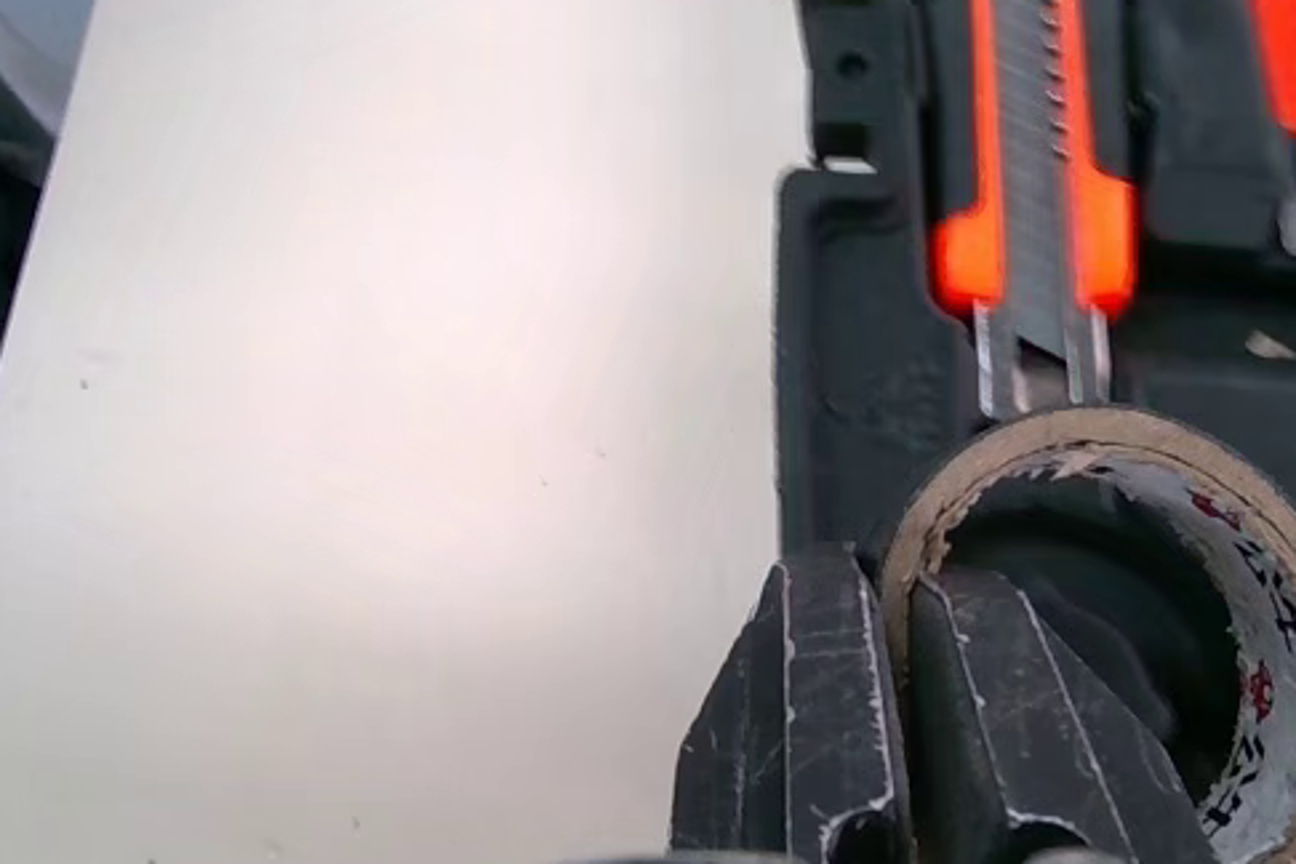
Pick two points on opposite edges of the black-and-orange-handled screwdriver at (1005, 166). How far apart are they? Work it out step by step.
True size: about 2.8 cm
Edge pixels: (930, 171), (1127, 158)
Size in the image = sqrt((1127 - 930)^2 + (171 - 158)^2) = 197 px
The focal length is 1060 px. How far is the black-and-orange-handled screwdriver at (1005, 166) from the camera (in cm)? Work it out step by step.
Distance from the camera = focal length * true size / size in the image = 1060 * 2.8 / 197 = 15.1 cm
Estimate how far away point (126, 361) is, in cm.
16.0
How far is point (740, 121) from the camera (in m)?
0.176
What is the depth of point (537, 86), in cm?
17.6
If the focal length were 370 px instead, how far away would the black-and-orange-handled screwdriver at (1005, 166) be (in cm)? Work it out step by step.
Distance from the camera = focal length * true size / size in the image = 370 * 2.8 / 197 = 5.3 cm
